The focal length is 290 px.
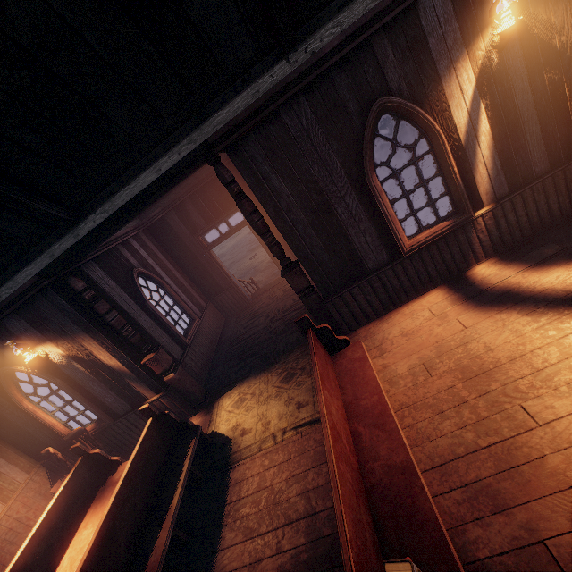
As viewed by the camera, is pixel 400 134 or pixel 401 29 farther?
pixel 400 134

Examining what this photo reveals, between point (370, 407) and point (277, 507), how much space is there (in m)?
1.74

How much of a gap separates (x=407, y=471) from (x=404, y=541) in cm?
50

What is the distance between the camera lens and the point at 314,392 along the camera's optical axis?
183 inches

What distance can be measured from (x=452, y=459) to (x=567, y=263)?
315 centimetres

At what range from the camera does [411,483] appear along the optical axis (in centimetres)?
246

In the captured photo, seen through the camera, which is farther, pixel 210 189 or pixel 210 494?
pixel 210 189

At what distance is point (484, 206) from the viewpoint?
14.7 ft

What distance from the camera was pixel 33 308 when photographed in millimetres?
5059

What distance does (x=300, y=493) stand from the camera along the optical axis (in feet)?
11.5

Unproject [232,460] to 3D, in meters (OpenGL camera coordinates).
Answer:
(-0.84, -2.76, -4.52)

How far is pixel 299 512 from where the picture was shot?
3.33 metres

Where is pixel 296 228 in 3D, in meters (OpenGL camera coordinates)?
(0.16, 0.92, -4.56)

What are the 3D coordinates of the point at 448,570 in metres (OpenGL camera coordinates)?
(1.10, -1.93, -1.94)

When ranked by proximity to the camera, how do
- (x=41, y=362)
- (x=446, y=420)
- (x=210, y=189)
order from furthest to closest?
(x=210, y=189)
(x=41, y=362)
(x=446, y=420)

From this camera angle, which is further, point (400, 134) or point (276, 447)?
point (400, 134)

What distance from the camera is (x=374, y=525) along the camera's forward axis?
2.38m

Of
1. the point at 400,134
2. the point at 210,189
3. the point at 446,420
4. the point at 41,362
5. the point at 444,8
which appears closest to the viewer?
the point at 446,420

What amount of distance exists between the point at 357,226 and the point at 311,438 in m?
3.24

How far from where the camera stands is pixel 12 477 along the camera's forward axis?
246 inches

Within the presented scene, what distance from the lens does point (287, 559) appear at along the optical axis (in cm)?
303

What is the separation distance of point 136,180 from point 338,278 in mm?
3458

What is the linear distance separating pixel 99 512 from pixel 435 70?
8159 millimetres
